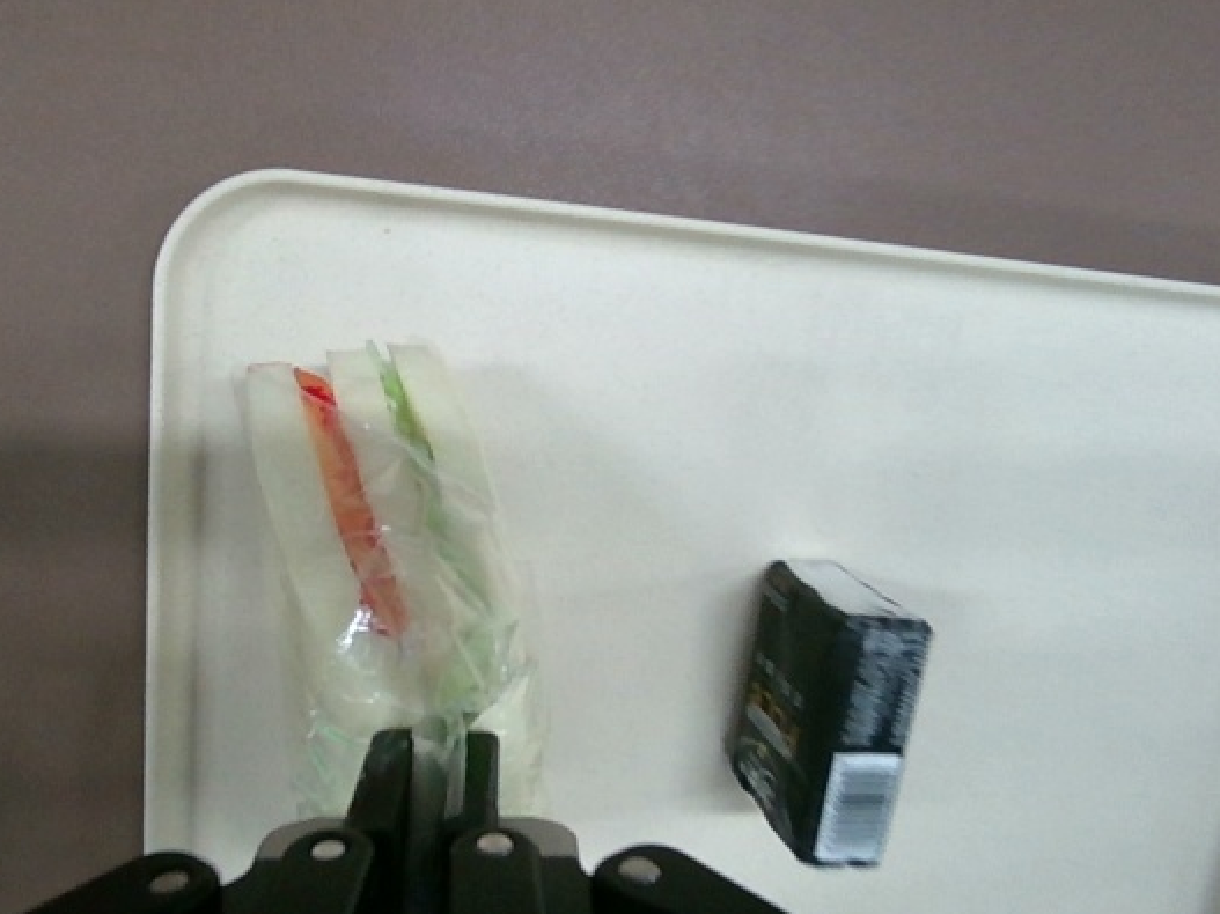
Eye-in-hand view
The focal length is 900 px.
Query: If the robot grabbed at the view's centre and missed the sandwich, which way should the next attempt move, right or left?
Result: left
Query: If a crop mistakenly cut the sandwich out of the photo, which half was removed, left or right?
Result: left
